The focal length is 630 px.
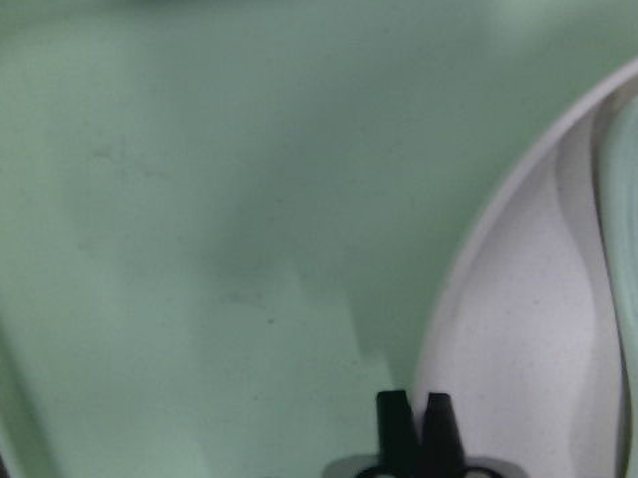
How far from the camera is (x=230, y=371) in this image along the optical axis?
0.181 meters

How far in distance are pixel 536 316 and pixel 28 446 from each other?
146 mm

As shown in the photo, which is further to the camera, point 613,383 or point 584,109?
point 613,383

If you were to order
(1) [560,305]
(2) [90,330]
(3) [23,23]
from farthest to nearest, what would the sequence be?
1. (1) [560,305]
2. (2) [90,330]
3. (3) [23,23]

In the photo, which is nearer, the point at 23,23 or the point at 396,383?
the point at 23,23

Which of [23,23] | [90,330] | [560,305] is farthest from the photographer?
[560,305]

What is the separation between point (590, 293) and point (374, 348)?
0.069 meters

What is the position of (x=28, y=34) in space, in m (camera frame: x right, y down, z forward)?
(-0.066, -0.047, 0.148)

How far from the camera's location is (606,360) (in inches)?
7.69

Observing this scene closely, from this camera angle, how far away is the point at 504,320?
0.184 m

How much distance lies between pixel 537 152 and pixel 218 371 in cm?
10.7

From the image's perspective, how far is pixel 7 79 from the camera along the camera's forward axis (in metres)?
0.149

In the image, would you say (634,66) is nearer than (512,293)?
Yes

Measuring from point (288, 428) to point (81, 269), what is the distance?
0.076 metres

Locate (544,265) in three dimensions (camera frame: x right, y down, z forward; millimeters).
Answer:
(67, 8, 184)

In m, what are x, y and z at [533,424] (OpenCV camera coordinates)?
(0.067, 0.058, 0.193)

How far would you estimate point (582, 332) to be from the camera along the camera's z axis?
0.629 ft

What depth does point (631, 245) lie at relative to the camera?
0.181 metres

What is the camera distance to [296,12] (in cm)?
16.2

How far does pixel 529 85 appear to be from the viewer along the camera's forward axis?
0.609ft

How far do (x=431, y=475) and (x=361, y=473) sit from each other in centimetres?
1.3

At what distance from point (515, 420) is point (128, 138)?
0.139 metres

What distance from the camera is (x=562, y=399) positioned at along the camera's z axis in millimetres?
195
